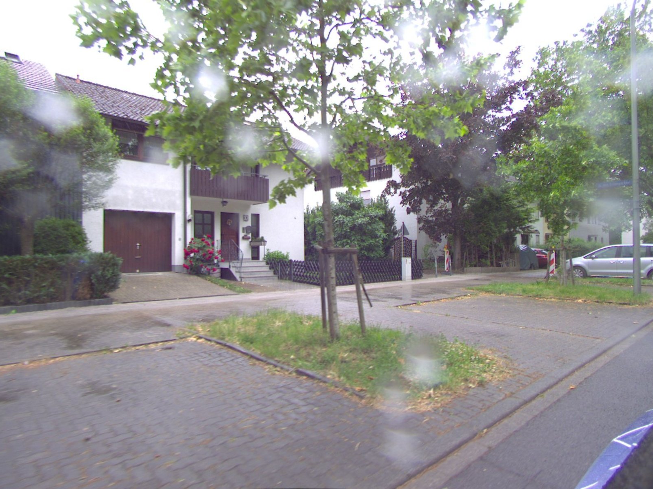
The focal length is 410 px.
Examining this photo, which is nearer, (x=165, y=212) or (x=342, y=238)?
(x=165, y=212)

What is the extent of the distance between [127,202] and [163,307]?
19.4ft

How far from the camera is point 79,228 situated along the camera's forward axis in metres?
11.4

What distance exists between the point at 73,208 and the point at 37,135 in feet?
6.62

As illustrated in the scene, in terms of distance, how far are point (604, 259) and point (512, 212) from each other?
5.98 meters

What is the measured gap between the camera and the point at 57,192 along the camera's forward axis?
32.3 feet

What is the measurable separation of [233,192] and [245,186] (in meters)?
0.65

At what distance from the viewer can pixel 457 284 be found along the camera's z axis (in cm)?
1561

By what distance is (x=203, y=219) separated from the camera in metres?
16.9

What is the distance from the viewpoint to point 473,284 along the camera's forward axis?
1593cm

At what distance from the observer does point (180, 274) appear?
14.4 metres

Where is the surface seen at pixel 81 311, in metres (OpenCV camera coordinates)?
(-5.25, 1.38, 8.39)

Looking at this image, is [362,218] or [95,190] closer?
[95,190]

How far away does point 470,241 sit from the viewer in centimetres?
2377

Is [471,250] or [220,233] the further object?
[471,250]

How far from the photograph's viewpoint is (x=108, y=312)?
8353 mm

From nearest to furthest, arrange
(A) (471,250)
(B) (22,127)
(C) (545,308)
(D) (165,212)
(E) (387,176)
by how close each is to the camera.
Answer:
(B) (22,127) < (C) (545,308) < (D) (165,212) < (A) (471,250) < (E) (387,176)

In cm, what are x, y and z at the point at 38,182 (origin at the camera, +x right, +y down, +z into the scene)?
(-754, -157, 1011)

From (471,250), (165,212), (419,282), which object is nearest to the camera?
(165,212)

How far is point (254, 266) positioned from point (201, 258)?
260 cm

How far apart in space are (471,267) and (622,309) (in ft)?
40.6

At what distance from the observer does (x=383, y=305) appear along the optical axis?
1015cm

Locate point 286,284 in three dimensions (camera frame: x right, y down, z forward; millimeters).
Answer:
(-1495, 1407, 14818)
